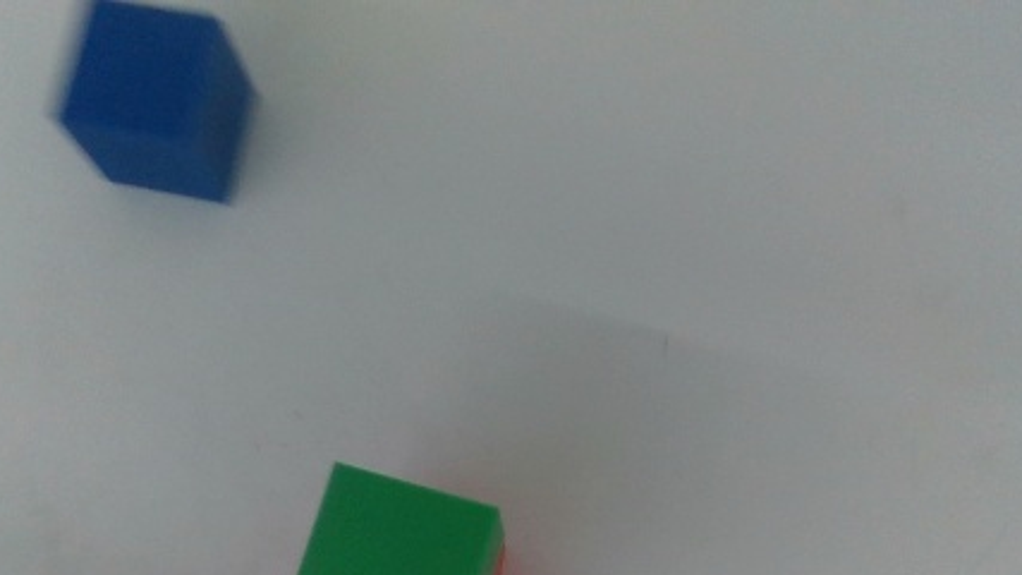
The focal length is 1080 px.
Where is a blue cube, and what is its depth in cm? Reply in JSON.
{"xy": [159, 92], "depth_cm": 40.3}
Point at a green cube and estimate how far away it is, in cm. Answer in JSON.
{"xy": [405, 547], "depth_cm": 30.6}
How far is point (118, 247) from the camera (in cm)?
44.8
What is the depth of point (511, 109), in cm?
45.6
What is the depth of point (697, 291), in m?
0.435
